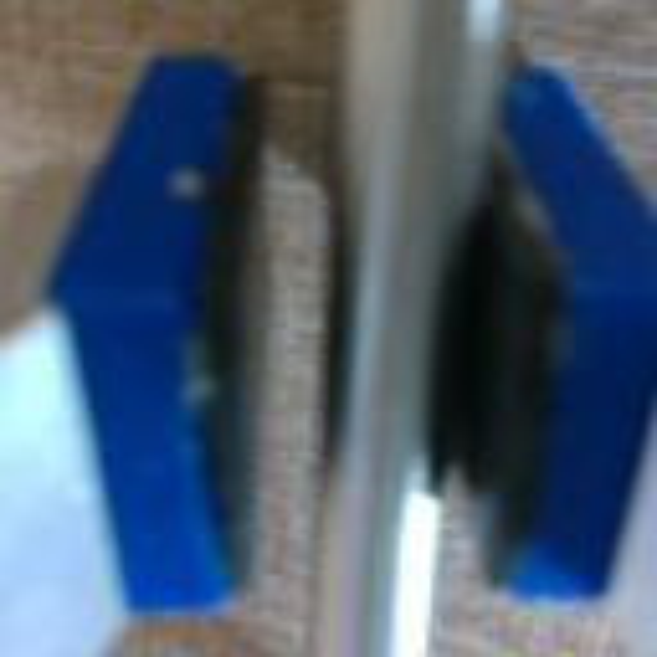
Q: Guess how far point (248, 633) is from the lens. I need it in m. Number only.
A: 0.105
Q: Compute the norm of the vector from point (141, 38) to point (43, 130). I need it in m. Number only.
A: 0.017
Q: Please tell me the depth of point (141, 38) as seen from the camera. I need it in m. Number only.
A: 0.079
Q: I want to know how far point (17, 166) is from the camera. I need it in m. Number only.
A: 0.087
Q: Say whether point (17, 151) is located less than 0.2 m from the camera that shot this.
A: yes
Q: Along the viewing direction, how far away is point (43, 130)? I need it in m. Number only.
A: 0.085
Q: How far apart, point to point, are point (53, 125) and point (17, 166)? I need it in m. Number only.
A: 0.007
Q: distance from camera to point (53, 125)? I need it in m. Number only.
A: 0.084
